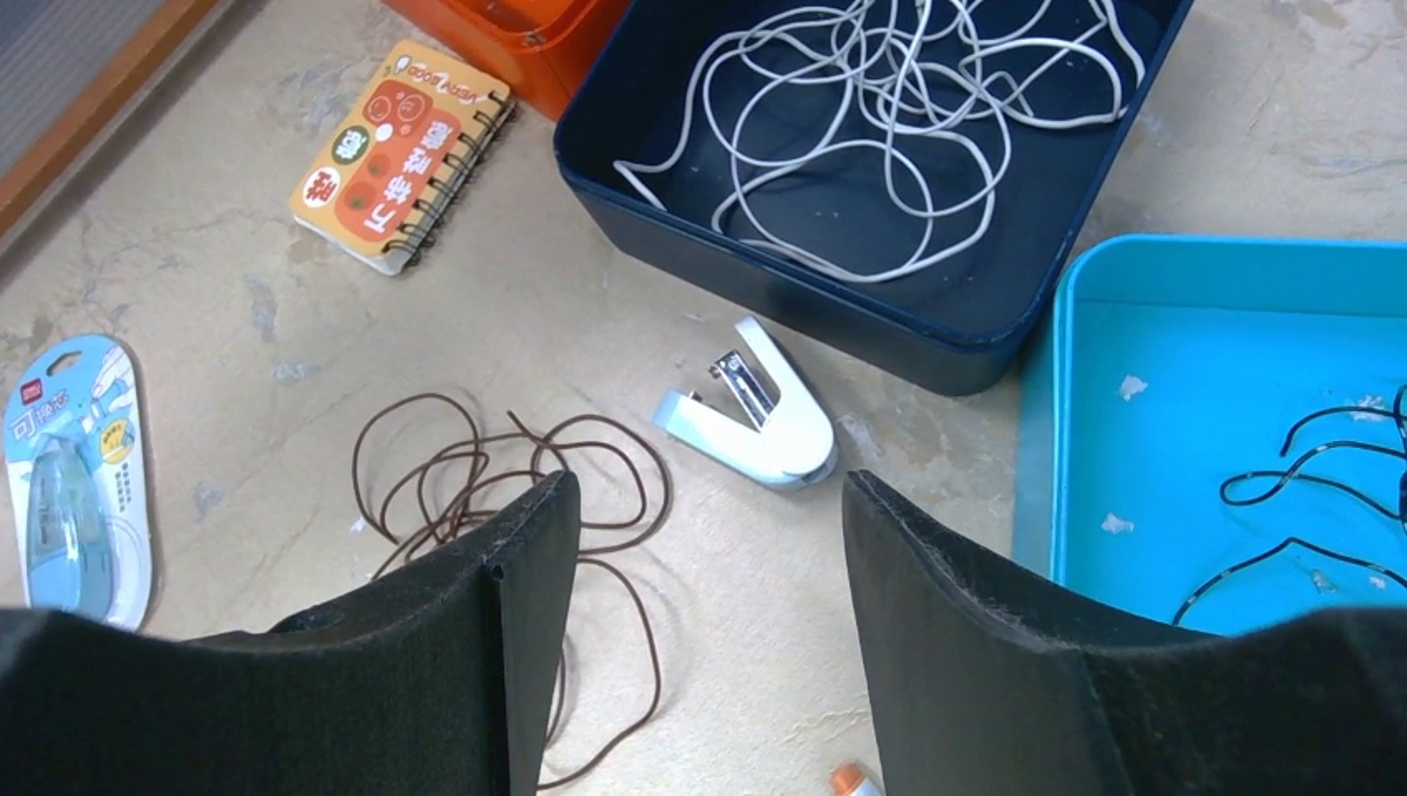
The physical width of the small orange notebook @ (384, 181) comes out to 10.6 cm.
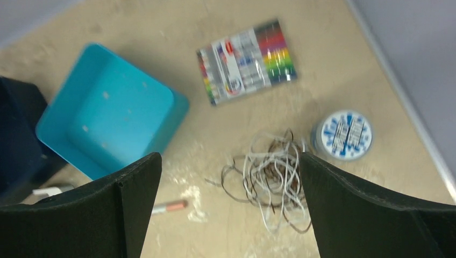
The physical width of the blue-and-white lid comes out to 5.9 cm.
